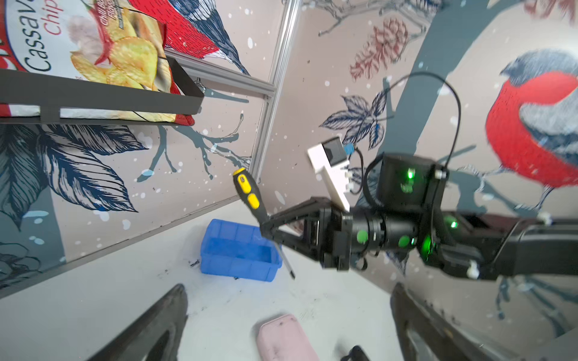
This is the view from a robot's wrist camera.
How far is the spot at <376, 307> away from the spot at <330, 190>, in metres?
roughly 0.476 metres

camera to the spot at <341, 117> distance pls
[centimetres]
roughly 65.5 centimetres

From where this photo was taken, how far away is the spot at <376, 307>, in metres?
roughly 0.557 metres

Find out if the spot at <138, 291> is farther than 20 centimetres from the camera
yes

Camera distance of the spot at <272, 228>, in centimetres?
roughly 25.9 centimetres

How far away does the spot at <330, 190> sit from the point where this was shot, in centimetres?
roughly 26.1 centimetres

